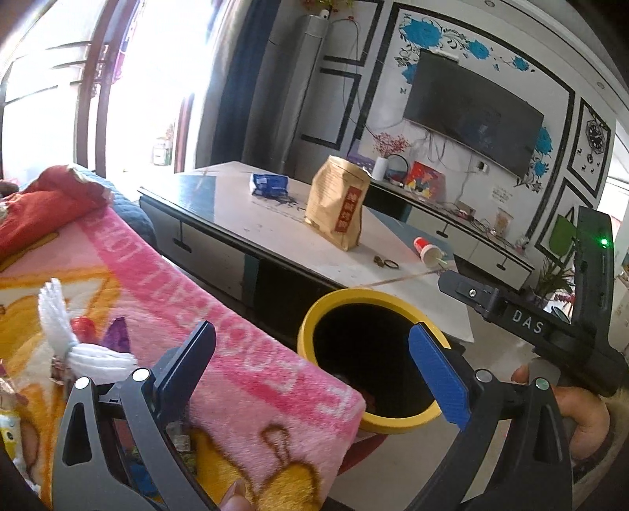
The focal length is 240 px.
Find the pink blanket. Give the pixel, then the depth in cm.
=> column 235, row 353, 21.9 centimetres
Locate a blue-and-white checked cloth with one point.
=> not found
